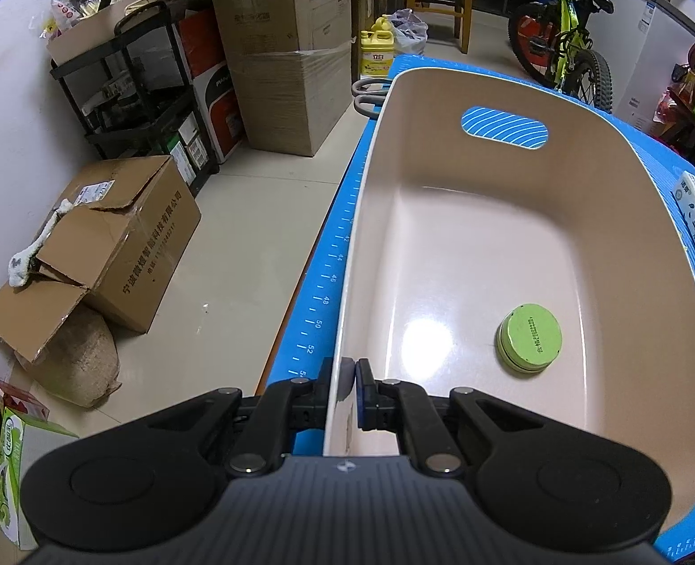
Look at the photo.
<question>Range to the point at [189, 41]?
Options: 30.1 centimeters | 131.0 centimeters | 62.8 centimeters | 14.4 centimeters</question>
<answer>62.8 centimeters</answer>
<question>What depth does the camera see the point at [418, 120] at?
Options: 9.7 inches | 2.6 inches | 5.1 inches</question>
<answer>9.7 inches</answer>
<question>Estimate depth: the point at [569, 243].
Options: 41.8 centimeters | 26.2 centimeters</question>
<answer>26.2 centimeters</answer>
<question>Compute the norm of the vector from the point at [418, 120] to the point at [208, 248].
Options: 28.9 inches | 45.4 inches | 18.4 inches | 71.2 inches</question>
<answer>28.9 inches</answer>
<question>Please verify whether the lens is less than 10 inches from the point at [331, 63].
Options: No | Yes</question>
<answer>No</answer>
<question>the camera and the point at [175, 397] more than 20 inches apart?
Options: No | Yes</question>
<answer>Yes</answer>
